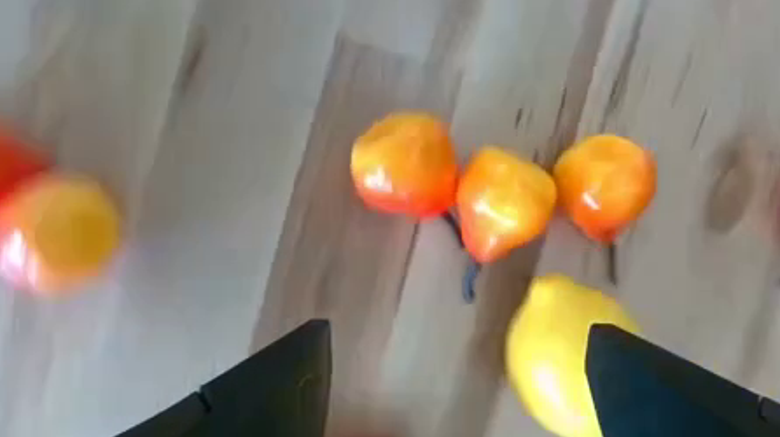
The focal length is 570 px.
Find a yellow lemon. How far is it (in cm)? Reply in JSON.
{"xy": [567, 306], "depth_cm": 17.0}
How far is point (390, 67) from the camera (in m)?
0.186
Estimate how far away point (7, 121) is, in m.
0.167
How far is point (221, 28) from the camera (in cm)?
17.6
